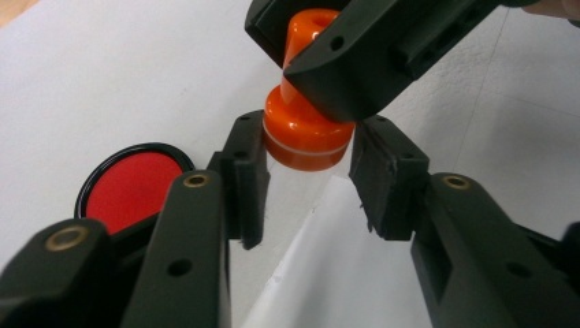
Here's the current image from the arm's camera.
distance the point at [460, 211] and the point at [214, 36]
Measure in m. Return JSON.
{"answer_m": 0.227}
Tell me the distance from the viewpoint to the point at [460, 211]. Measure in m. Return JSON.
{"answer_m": 0.064}
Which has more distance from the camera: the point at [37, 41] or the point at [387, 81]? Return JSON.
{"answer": "point at [37, 41]"}
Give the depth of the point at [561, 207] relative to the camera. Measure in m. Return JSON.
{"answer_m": 0.148}
